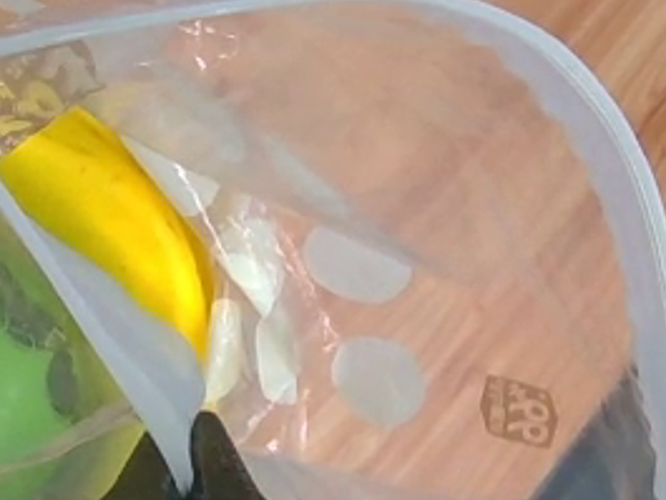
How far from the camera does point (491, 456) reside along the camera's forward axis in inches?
15.54

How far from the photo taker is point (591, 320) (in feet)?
1.350

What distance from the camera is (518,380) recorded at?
39.9cm

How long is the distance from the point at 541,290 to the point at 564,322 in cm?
1.8

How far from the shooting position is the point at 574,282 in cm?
40.6

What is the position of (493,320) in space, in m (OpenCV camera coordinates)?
(0.061, 0.028, 0.392)

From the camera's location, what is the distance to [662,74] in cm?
43.3

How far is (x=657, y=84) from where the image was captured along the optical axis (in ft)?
1.416

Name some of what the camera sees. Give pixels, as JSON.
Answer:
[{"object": "banana", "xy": [114, 209]}, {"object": "zip-top bag", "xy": [378, 197]}]

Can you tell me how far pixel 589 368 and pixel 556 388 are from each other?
0.017 metres

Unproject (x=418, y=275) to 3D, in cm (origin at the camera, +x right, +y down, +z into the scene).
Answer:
(3.0, 1.0, 37.1)

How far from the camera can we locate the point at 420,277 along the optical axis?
0.372m

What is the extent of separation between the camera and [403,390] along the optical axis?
37.2 centimetres
